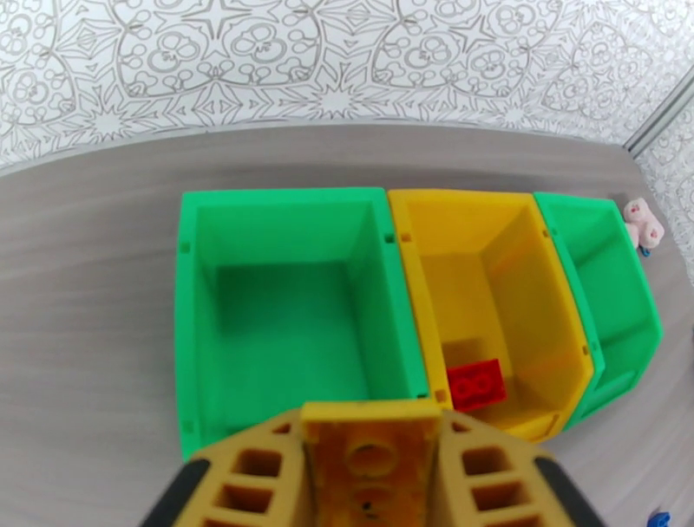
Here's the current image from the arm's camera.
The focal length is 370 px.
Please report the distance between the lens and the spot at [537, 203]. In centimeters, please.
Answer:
Around 24.8 centimeters.
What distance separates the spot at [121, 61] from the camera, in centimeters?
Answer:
Close to 22.4 centimeters.
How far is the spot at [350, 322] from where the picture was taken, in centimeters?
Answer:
25.2 centimeters or so.
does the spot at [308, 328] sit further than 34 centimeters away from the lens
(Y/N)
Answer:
N
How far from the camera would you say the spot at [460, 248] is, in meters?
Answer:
Approximately 0.290 meters.
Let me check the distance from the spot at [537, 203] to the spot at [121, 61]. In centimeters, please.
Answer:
Approximately 36.8 centimeters.
